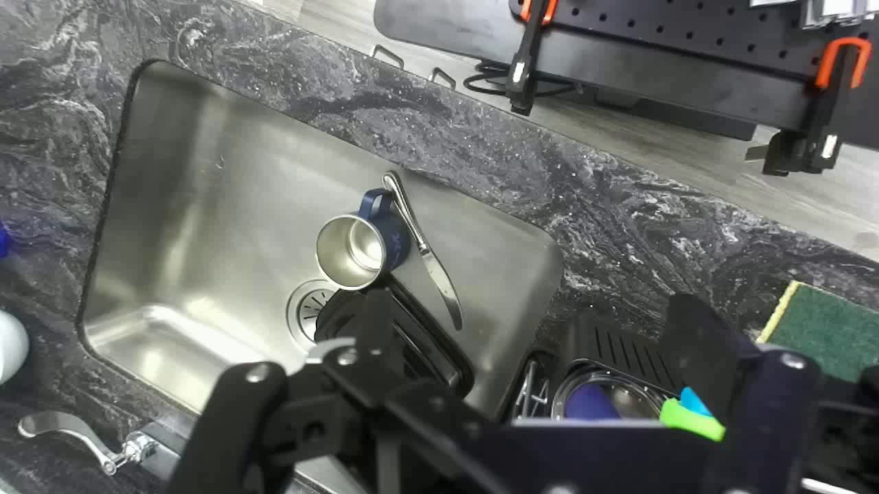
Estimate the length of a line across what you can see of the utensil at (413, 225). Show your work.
Real size ≈ 22.2 cm
Endpoints: (386, 171), (462, 324)
Apparent size = √((462 - 386)² + (324 - 171)²) = 171 px
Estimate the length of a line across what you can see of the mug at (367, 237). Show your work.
Real size ≈ 11.7 cm
Endpoints: (320, 269), (399, 217)
Apparent size = √((399 - 320)² + (269 - 217)²) = 95 px
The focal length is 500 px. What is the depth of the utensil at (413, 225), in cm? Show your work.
Depth = focal length × real size / apparent size = 500 × 22.2 / 171 = 64.9 cm
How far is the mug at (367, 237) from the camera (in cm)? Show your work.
Depth = focal length × real size / apparent size = 500 × 11.7 / 95 = 61.6 cm
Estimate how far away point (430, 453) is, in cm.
8.5
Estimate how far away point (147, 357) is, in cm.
71.7
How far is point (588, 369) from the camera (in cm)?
35.6
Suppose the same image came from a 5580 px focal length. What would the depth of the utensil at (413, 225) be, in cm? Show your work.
Depth = focal length × real size / apparent size = 5580 × 22.2 / 171 = 724.4 cm
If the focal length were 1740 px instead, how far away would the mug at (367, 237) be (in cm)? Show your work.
Depth = focal length × real size / apparent size = 1740 × 11.7 / 95 = 214.3 cm
